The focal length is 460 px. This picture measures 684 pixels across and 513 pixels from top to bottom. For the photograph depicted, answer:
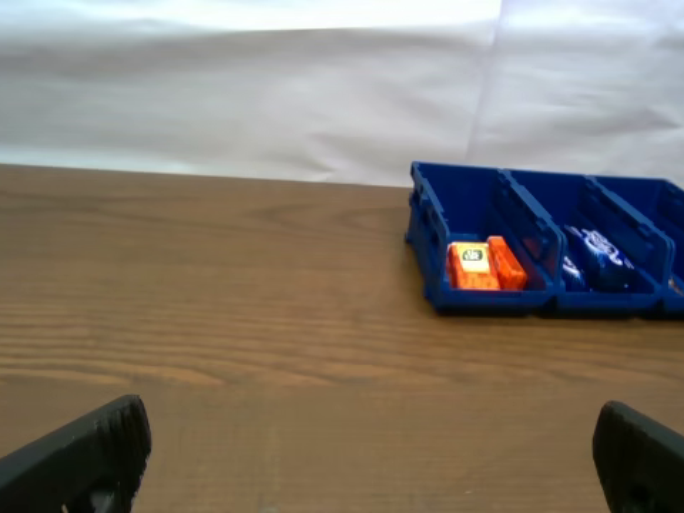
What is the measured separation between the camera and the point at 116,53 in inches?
20.32

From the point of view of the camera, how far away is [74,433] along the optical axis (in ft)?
0.27

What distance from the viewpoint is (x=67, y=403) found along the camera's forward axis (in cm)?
29.2

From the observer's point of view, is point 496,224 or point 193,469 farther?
point 496,224

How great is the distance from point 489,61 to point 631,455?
54.4 centimetres

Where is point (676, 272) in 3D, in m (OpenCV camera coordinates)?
(0.354, 0.017, 0.470)

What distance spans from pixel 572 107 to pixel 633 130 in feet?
0.32

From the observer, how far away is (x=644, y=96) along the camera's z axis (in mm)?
565

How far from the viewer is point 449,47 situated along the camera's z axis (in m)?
0.53

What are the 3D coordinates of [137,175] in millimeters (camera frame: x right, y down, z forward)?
(-252, -99, 581)

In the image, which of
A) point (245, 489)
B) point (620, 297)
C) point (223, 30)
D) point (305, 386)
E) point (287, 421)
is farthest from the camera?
point (223, 30)

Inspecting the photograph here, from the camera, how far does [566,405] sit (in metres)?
0.32

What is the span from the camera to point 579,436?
29.7 cm

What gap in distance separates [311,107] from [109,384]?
0.38 meters

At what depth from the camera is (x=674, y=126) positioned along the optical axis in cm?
58.7

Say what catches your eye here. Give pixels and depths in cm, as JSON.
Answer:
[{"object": "white backdrop", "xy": [345, 71], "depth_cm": 53.4}, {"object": "tray", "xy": [616, 302], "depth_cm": 38.2}]

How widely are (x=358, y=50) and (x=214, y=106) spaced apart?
0.591 feet

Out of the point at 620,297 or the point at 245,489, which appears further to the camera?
the point at 620,297
